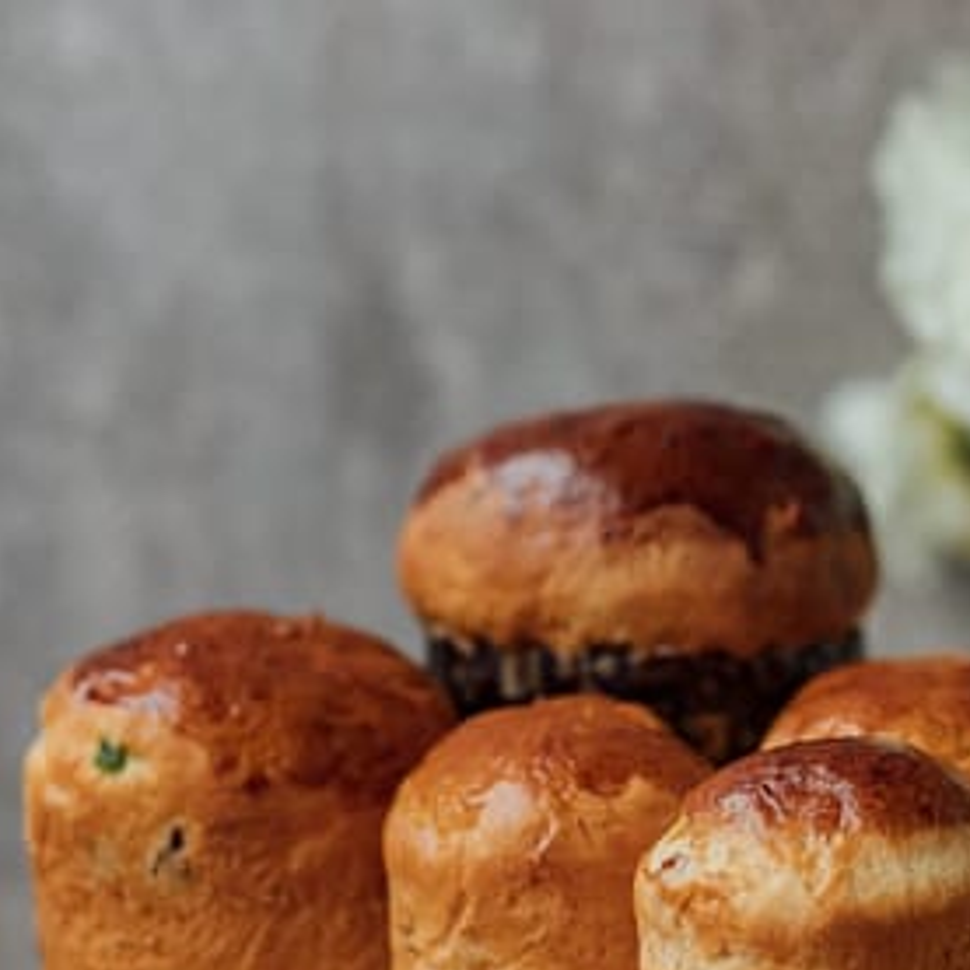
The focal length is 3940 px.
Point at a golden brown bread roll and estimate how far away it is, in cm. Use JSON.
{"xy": [639, 565], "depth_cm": 86.6}
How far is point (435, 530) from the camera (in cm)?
88.6
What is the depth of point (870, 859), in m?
0.787
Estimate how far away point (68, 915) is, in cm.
86.5
